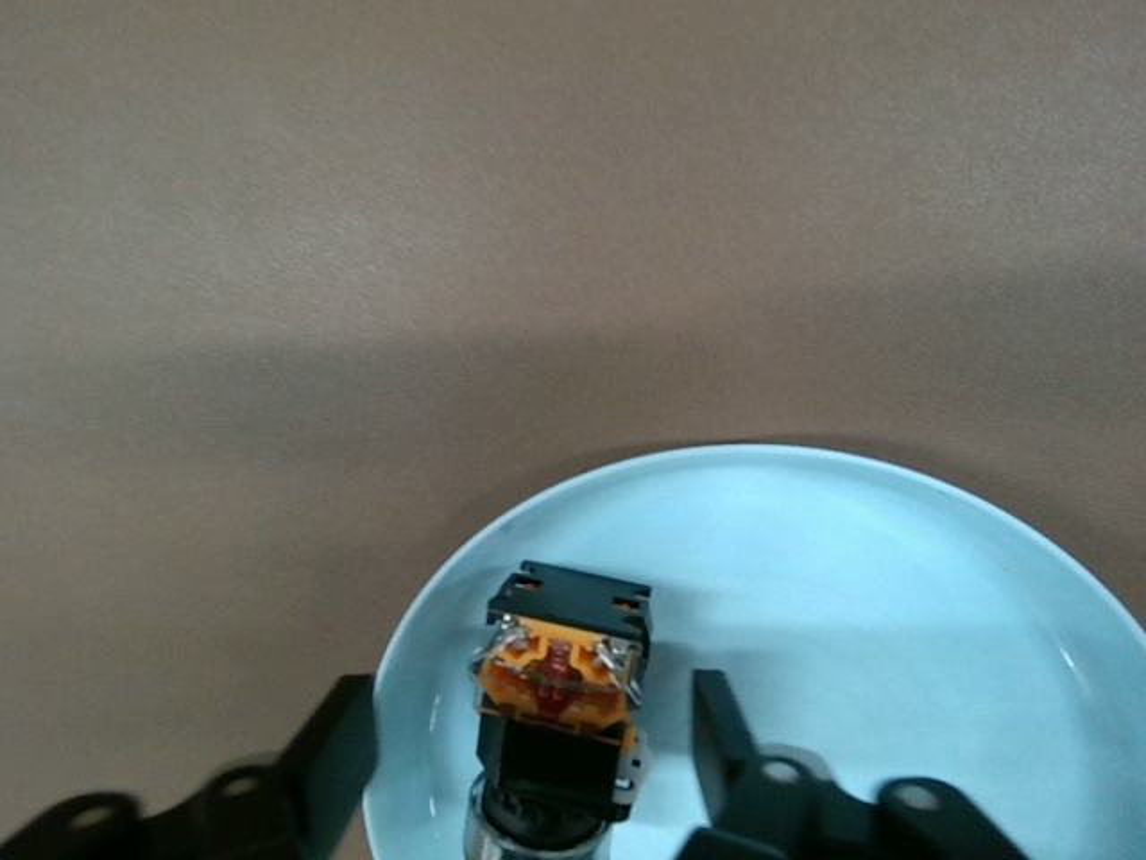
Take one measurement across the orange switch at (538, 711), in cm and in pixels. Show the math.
Physical size ≈ 3.3 cm
Edge pixels: (479, 710), (635, 715)
Size in the image = √((635 − 479)² + (715 − 710)²) = 156 px
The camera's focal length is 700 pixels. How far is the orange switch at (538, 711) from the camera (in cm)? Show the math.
Distance from the camera = focal length × physical size / size in the image = 700 × 3.3 / 156 = 14.8 cm
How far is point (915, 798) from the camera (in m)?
0.100
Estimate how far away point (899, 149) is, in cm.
13.8
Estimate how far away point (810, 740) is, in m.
0.164
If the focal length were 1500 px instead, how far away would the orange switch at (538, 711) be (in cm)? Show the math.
Distance from the camera = focal length × physical size / size in the image = 1500 × 3.3 / 156 = 31.7 cm
